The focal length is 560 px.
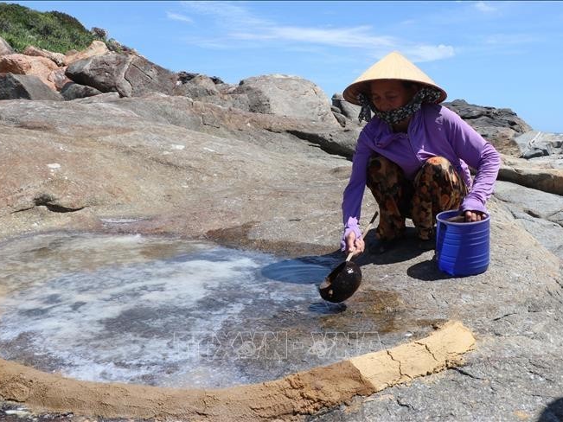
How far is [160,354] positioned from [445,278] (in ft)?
5.78

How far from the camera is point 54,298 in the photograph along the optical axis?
1.20 meters

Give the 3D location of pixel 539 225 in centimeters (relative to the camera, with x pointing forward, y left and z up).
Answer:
(551, -251, -14)

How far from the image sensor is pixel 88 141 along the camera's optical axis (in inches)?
72.9

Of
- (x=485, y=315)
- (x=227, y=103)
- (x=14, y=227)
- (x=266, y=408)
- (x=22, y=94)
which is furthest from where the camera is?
(x=227, y=103)

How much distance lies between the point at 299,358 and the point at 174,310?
52 centimetres

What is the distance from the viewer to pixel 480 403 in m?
2.00

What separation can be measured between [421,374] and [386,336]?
264 millimetres

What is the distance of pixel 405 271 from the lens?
3213 mm

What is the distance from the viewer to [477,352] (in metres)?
2.29

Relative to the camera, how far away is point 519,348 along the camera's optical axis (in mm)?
2331

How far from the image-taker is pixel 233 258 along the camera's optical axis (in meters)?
3.18

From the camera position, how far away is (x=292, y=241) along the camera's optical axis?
12.6 ft

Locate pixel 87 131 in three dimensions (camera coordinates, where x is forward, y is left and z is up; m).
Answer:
(2.26, 0.78, 0.32)

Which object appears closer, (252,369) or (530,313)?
(252,369)

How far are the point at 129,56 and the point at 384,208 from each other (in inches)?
482

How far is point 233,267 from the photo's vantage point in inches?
117

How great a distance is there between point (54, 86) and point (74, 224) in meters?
14.9

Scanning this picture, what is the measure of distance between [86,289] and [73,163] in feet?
1.11

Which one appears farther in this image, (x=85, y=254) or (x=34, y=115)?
(x=34, y=115)

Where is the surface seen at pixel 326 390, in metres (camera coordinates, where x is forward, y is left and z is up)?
(1.96, -0.16, -0.62)

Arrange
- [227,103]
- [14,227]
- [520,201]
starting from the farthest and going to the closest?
[227,103]
[520,201]
[14,227]

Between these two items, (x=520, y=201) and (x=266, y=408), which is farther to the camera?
(x=520, y=201)
